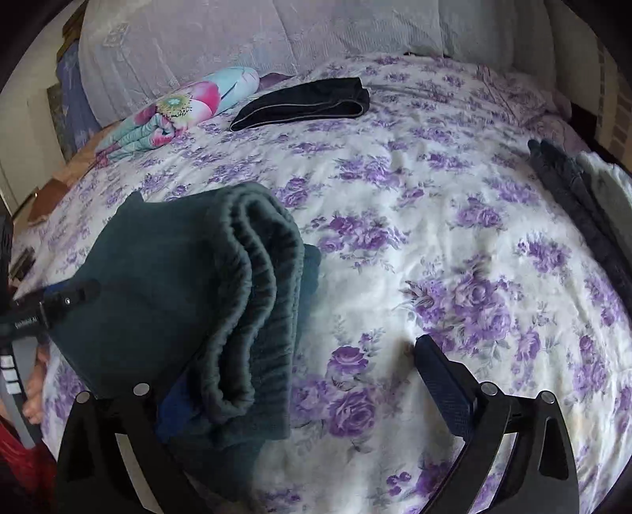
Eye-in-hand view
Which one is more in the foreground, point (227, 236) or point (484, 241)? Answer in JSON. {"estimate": "point (227, 236)"}
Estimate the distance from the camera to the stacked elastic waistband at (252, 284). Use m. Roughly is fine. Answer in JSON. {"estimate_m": 0.10}
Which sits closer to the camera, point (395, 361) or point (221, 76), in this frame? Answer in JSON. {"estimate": "point (395, 361)"}
